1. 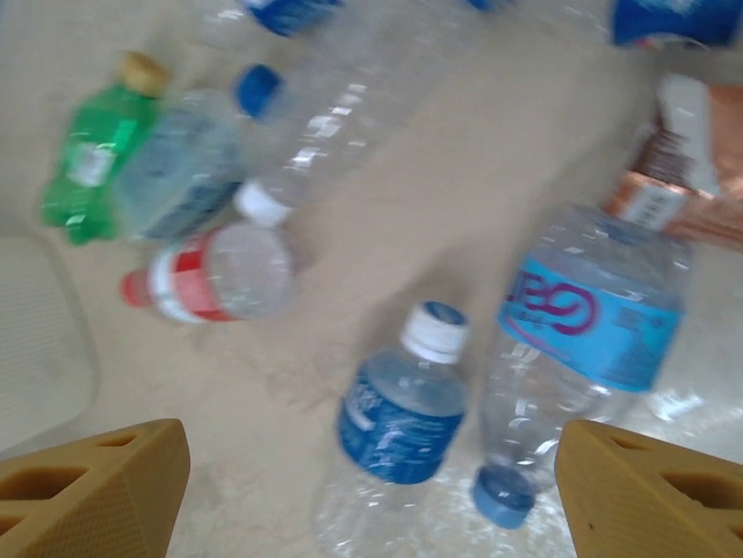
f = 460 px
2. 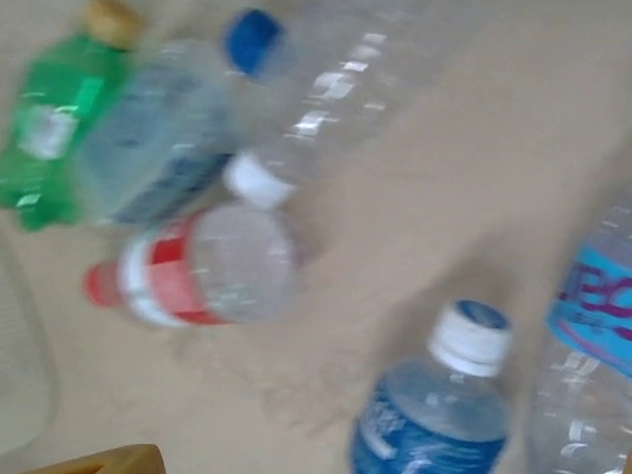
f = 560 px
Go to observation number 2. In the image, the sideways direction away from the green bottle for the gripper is right.
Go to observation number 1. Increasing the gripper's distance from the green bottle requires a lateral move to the right.
